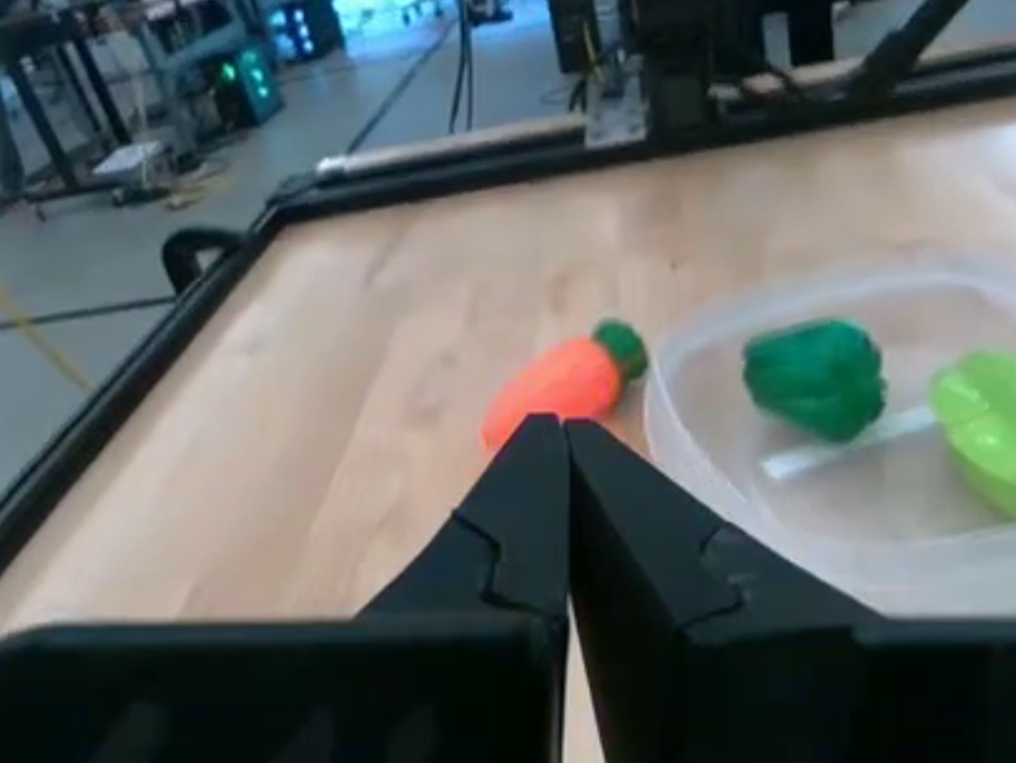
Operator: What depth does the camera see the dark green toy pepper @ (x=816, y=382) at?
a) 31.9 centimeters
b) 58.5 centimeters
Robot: a)
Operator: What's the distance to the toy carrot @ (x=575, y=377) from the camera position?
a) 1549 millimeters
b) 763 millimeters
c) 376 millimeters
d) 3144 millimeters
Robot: c)
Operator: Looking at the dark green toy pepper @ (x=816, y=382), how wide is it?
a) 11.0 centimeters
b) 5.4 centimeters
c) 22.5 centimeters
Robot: b)
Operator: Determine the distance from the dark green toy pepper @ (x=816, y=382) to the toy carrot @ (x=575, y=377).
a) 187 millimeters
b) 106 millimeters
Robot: b)
